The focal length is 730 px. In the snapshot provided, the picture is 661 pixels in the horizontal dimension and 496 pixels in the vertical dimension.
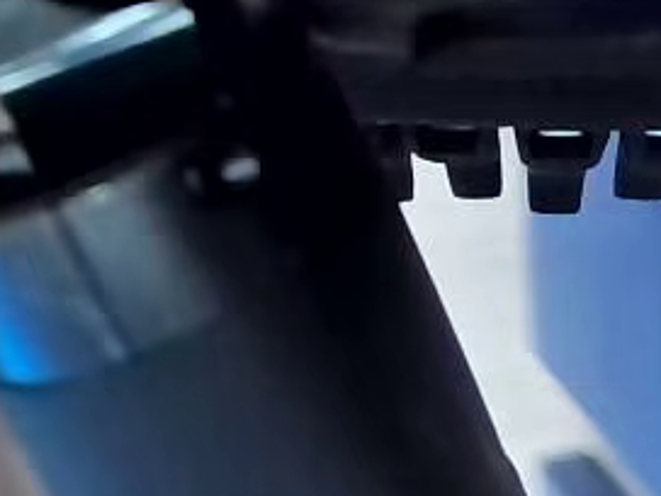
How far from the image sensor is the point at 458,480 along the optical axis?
66mm

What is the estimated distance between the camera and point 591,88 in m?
0.071

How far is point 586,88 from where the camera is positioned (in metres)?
0.071

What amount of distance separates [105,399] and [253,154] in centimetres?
2.2

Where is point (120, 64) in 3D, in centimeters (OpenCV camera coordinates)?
(-1.4, -1.3, 5.8)

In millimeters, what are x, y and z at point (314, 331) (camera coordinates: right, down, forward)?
(-1, 6, 58)

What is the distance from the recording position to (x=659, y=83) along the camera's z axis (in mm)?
69

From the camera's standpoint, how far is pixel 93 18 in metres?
0.058

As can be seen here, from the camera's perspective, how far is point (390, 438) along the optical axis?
0.062m

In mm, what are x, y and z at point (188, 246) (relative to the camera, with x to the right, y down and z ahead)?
(-10, 0, 56)

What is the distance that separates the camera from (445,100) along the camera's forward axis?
0.259 ft

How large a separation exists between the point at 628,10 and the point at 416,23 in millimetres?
17

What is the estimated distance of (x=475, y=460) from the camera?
2.67 inches

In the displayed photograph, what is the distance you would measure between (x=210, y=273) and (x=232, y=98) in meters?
0.013

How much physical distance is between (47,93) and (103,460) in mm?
28

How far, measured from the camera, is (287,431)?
0.059 meters

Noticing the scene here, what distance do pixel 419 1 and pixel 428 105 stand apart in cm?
2.4

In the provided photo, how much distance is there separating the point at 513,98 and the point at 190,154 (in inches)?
1.44
